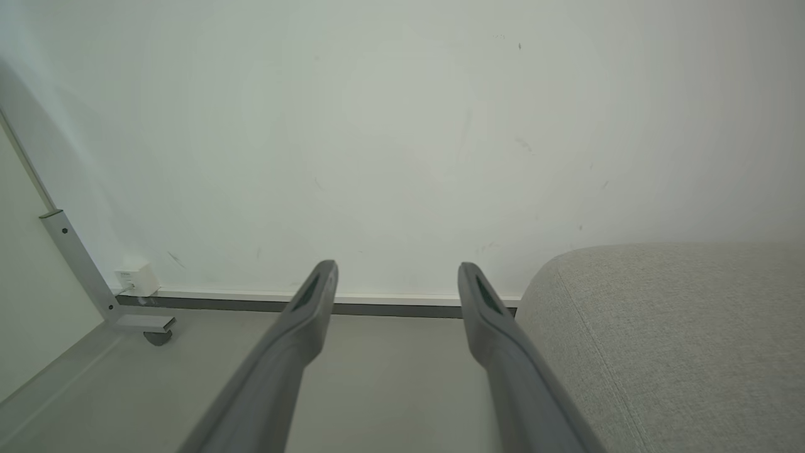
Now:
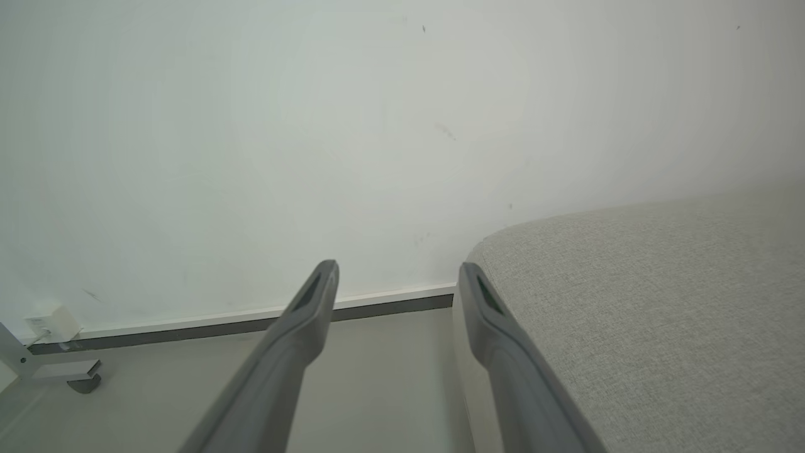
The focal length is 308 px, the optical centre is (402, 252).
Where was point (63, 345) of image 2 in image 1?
[141, 299]
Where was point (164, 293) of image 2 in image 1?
[237, 266]
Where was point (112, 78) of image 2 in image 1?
[229, 68]
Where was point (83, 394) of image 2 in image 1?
[155, 346]
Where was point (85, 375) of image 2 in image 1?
[161, 329]
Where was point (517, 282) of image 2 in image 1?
[598, 302]
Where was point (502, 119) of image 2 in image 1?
[586, 141]
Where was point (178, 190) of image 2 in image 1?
[268, 174]
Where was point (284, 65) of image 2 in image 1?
[383, 71]
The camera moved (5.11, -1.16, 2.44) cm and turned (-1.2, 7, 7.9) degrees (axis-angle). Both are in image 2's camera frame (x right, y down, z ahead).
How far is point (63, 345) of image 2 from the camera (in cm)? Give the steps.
Match in image 1: (141, 299)
Lens distortion: too large to triangulate
Depth ≈ 77.9 cm
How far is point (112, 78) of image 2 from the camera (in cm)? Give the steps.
Match in image 1: (229, 68)
Lens distortion: too large to triangulate
Depth ≈ 49.7 cm
